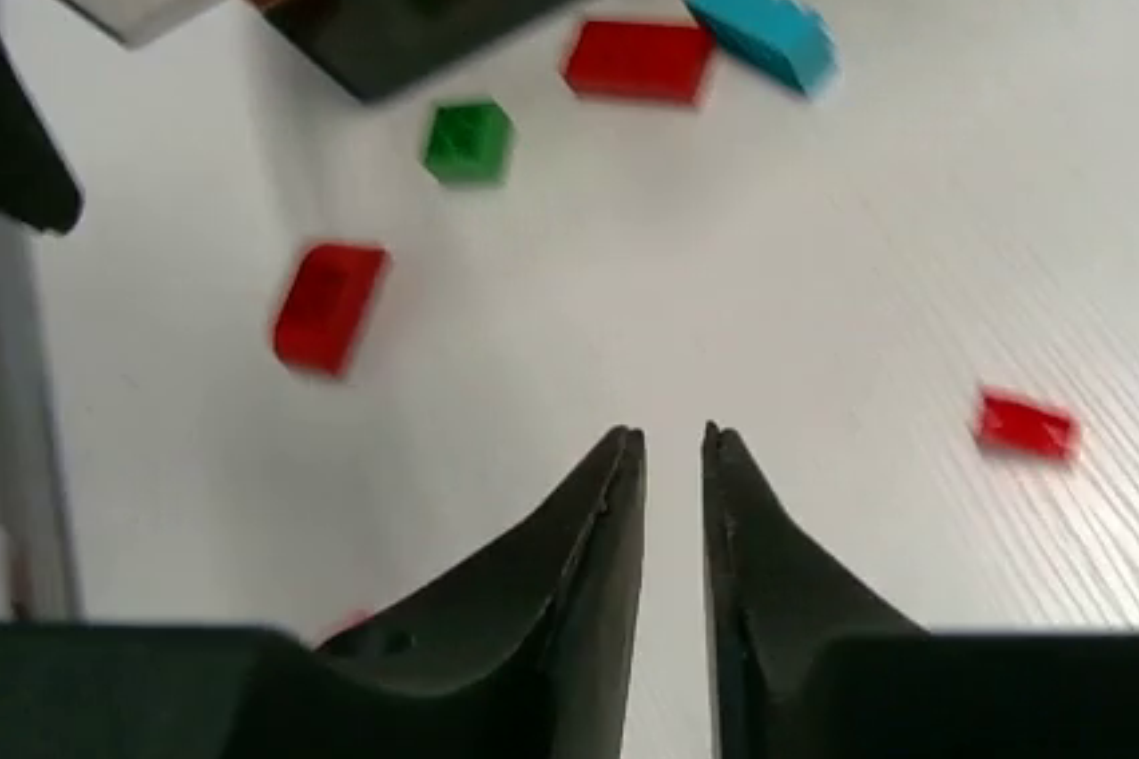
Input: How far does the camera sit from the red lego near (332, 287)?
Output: The camera is 18.3 inches from the red lego near (332, 287).
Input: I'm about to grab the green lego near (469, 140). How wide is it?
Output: roughly 1.6 inches
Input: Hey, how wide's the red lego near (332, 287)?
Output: Around 1.4 inches, I'd say.
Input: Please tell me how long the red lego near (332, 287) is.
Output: Around 2.3 inches, longest side.
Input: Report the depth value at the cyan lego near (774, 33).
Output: Approximately 16.6 inches.
